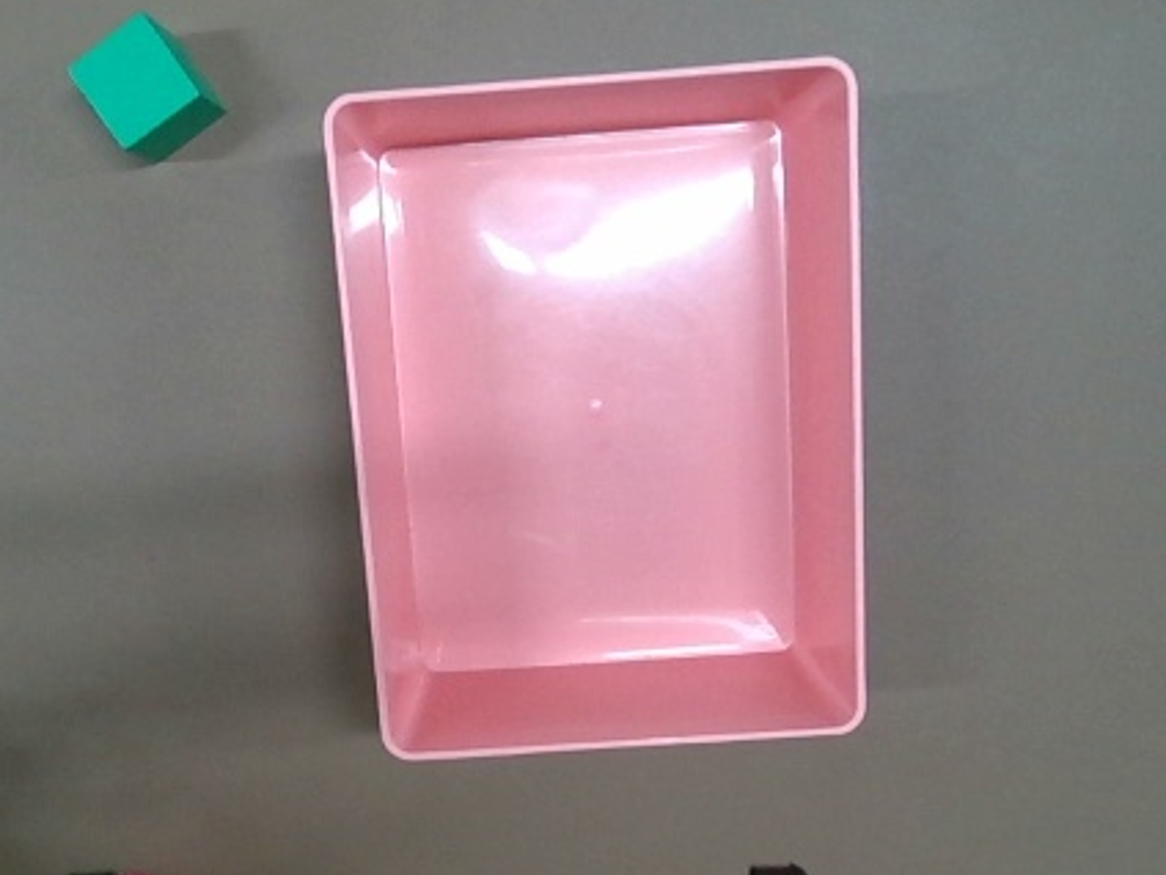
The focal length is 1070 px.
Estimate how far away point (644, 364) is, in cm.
59.4
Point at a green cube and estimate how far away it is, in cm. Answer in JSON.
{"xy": [144, 83], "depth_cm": 52.9}
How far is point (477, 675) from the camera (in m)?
0.62
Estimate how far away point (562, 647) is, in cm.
62.6
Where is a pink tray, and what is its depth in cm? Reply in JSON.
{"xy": [600, 271], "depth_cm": 58.5}
